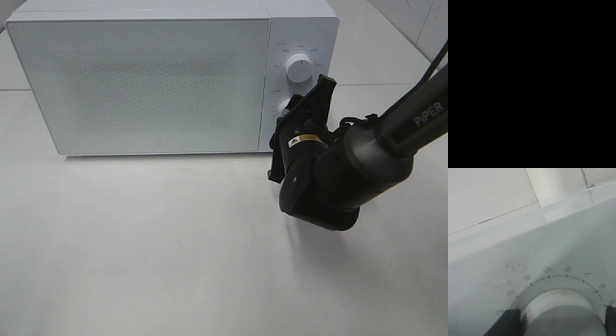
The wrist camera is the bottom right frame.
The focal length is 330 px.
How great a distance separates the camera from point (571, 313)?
0.380 ft

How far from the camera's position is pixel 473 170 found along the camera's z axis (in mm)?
720

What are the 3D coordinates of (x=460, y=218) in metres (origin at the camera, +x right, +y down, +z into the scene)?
(-0.152, -0.071, 0.742)

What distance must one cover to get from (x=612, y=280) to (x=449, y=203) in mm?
628

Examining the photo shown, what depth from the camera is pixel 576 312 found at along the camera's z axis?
0.116 m

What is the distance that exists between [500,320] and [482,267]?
0.042 m

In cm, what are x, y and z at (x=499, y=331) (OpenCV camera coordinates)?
(-1.0, 2.3, 9.8)

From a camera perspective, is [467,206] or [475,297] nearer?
[475,297]

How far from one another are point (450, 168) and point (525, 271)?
0.621m

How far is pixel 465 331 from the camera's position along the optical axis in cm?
14.5

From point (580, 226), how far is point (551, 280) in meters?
0.027

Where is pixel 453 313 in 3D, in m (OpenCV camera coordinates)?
(-0.033, 0.026, 0.144)

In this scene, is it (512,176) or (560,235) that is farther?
(512,176)

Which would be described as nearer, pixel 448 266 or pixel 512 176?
pixel 448 266

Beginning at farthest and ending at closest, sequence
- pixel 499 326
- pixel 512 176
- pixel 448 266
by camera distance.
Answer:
pixel 512 176, pixel 448 266, pixel 499 326

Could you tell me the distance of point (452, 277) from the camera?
14.3 cm

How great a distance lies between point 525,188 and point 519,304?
607 mm

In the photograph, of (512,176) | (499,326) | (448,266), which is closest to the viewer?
(499,326)

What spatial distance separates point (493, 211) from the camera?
2.428 ft

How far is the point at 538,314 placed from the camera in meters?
0.116

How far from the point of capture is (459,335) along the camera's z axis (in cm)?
14.5

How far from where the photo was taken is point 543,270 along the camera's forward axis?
147mm

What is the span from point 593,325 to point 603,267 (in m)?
0.041
